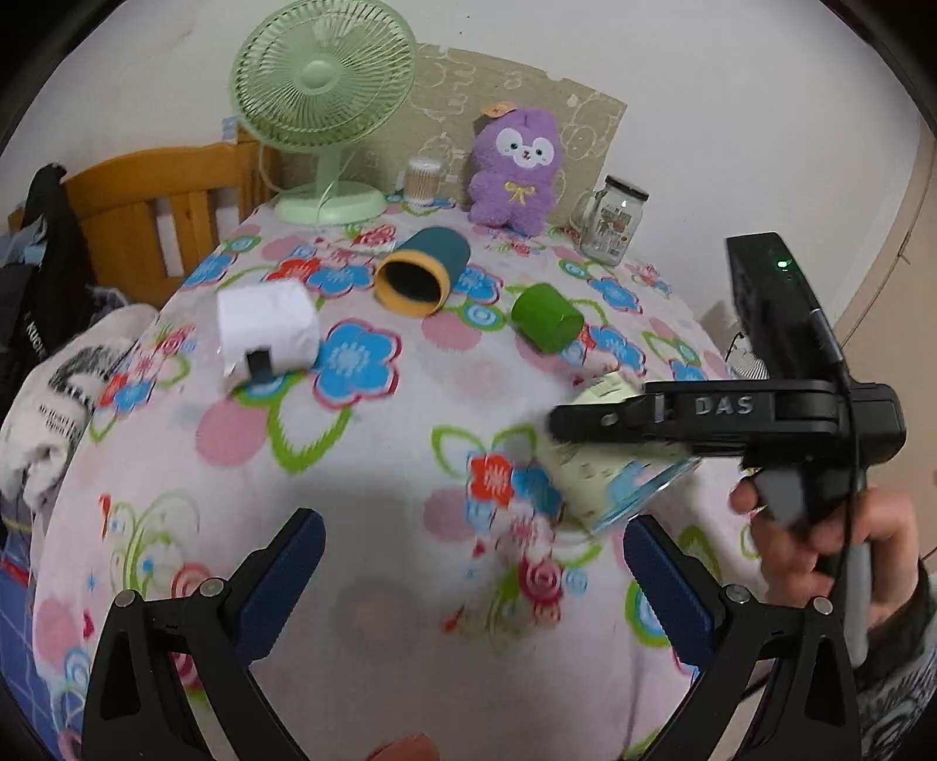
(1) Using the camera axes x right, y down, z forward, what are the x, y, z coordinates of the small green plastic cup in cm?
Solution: (6.5, -7.4, 29.5)
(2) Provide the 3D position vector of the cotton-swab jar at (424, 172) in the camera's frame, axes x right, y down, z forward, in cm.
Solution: (-7.4, -37.1, 47.7)
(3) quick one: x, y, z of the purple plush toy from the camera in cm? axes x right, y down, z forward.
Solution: (7.0, -37.6, 43.5)
